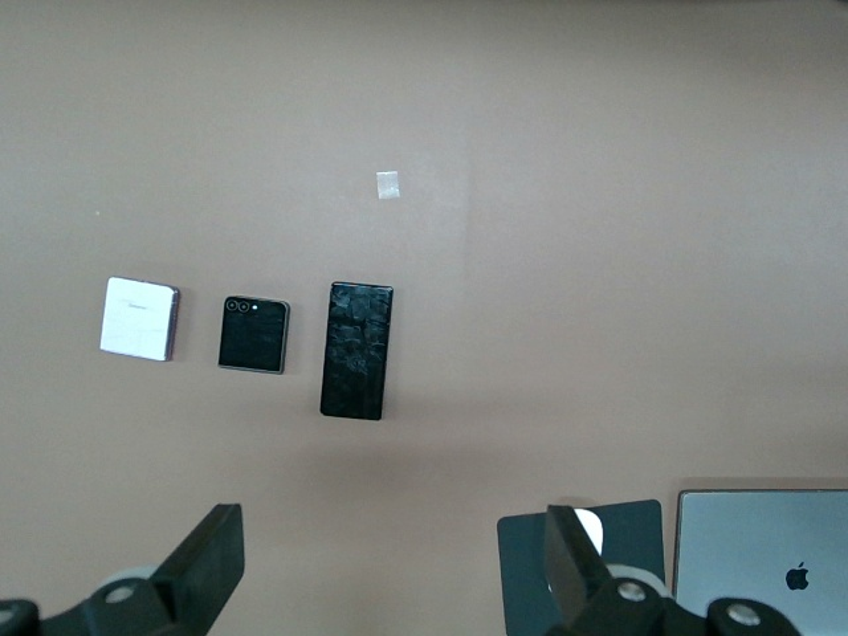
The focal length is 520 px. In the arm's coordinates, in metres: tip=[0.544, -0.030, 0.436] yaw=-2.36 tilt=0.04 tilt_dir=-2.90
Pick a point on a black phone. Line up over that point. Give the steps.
Black phone: pixel (361, 308)
Where the gripper would land: (406, 335)
Error right in the image ≈ -0.051 m
Error up in the image ≈ 0.034 m
Image right, in the arm's axes = (cos(yaw), sin(yaw)) = (cos(-2.36), sin(-2.36)) = (-0.710, -0.704)
Image up, in the arm's axes = (-sin(yaw), cos(yaw)) = (0.704, -0.710)
Move = error right × image right + error up × image up = -0.051 × (-0.710, -0.704) + 0.034 × (0.704, -0.710) = (0.060, 0.012) m
New position = tip + move = (0.544, -0.030) + (0.060, 0.012) = (0.604, -0.018) m
Distance to move = √(0.060² + 0.012²) = 0.061 m
Lined up to begin with (within 0.02 m)? 0.061 ≥ 0.02, so no
